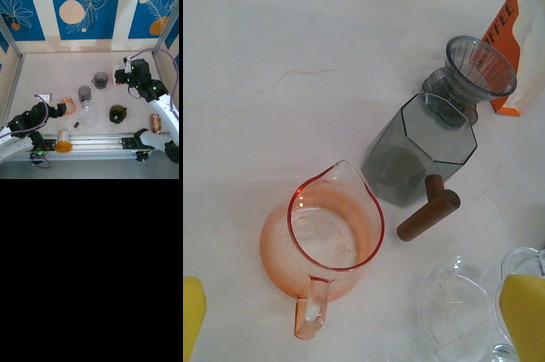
### How far into the scene is the pink pitcher located at (324, 241), counting from the camera?
29.6 centimetres

### From where the camera stands, is the spot at (500, 208) or the wooden handle located at (428, 217) closer?
the wooden handle located at (428, 217)

### the dripper located at (480, 68) or the spot at (356, 327) nearer to camera
the spot at (356, 327)

### Distance to the spot at (533, 114) exceeds distance to the spot at (295, 83) by how much?
15.6 centimetres

### Could you estimate how far the spot at (246, 248) is from the camera?
26.6 centimetres

### Checking: how far is the spot at (483, 274) from my camera right now?
34.4 centimetres

### Say the depth of the spot at (224, 273).
25.1 centimetres

